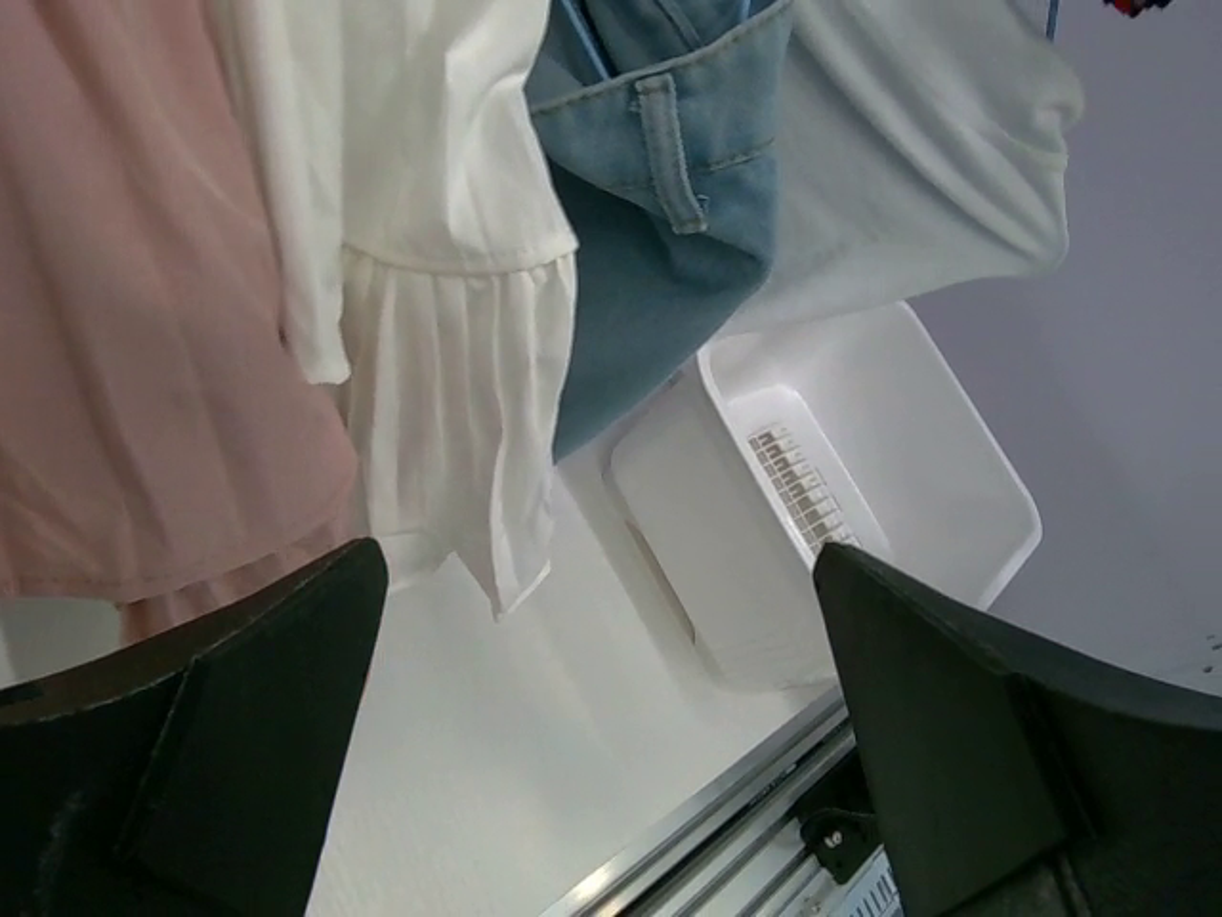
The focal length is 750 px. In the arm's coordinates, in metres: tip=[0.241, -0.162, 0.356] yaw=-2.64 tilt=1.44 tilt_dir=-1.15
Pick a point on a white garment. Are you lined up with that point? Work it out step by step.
White garment: at (461, 272)
Going straight down, the gripper lands at: (247, 779)
Error right in the picture ≈ -0.023 m (as if seen from straight overhead; perspective puts the point's pixel right of the landing spot)
Error up in the picture ≈ 0.108 m
Picture right, in the arm's axes = (cos(yaw), sin(yaw)) = (cos(-2.64), sin(-2.64)) = (-0.877, -0.481)
Picture up, in the arm's axes = (-sin(yaw), cos(yaw)) = (0.481, -0.877)
Move = error right × picture right + error up × picture up = -0.023 × (-0.877, -0.481) + 0.108 × (0.481, -0.877) = (0.072, -0.084) m
Goal = tip + move = (0.241, -0.162) + (0.072, -0.084) = (0.313, -0.246) m
Length of the move = √(0.072² + (-0.084)²) = 0.111 m
Lined up (within 0.02 m)? 0.111 ≥ 0.02, so no
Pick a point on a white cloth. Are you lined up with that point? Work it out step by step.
White cloth: at (930, 109)
Going straight down, the gripper lands at: (247, 779)
Error right in the picture ≈ 0.181 m
Error up in the picture ≈ 0.288 m
Picture right, in the arm's axes = (cos(yaw), sin(yaw)) = (cos(-2.64), sin(-2.64)) = (-0.877, -0.481)
Picture up, in the arm's axes = (-sin(yaw), cos(yaw)) = (0.481, -0.877)
Move = error right × picture right + error up × picture up = 0.181 × (-0.877, -0.481) + 0.288 × (0.481, -0.877) = (-0.020, -0.340) m
Goal = tip + move = (0.241, -0.162) + (-0.020, -0.340) = (0.221, -0.502) m
Length of the move = √((-0.020)² + (-0.340)²) = 0.341 m
Lined up (within 0.02 m)? 0.341 ≥ 0.02, so no
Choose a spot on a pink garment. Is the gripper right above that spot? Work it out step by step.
Pink garment: at (176, 459)
Going straight down, the gripper lands at: (247, 779)
Error right in the picture ≈ -0.078 m
Error up in the picture ≈ 0.032 m
Picture right, in the arm's axes = (cos(yaw), sin(yaw)) = (cos(-2.64), sin(-2.64)) = (-0.877, -0.481)
Picture up, in the arm's axes = (-sin(yaw), cos(yaw)) = (0.481, -0.877)
Move = error right × picture right + error up × picture up = -0.078 × (-0.877, -0.481) + 0.032 × (0.481, -0.877) = (0.084, 0.009) m
Goal = tip + move = (0.241, -0.162) + (0.084, 0.009) = (0.325, -0.153) m
Length of the move = √(0.084² + 0.009²) = 0.084 m
Lined up (within 0.02 m)? 0.084 ≥ 0.02, so no
